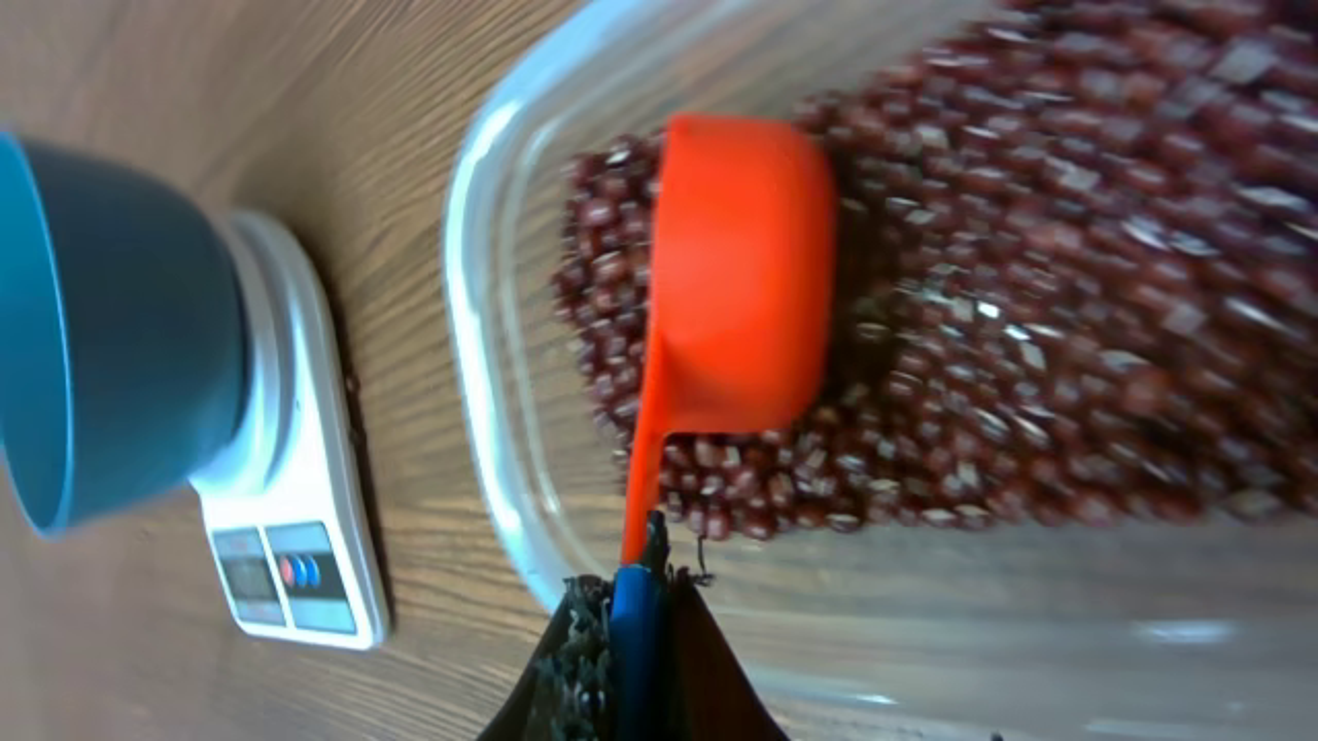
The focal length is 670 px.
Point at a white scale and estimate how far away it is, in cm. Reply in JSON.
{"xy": [276, 486], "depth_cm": 32.0}
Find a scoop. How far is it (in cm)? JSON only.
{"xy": [744, 256], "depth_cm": 11.2}
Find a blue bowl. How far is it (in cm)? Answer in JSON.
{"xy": [120, 305], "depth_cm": 23.6}
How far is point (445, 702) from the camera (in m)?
0.288
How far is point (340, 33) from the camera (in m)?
0.301
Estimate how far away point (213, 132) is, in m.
0.396
